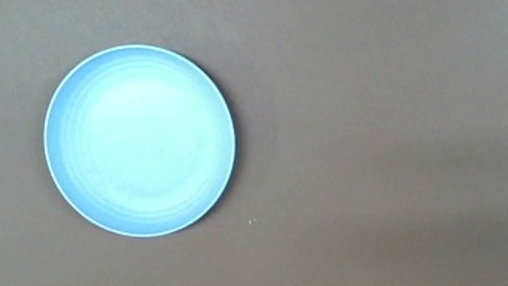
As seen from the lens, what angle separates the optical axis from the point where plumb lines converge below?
~7 deg
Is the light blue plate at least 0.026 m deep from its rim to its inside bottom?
no
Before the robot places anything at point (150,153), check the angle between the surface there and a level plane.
~1 deg
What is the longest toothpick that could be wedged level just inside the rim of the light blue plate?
~0.186 m
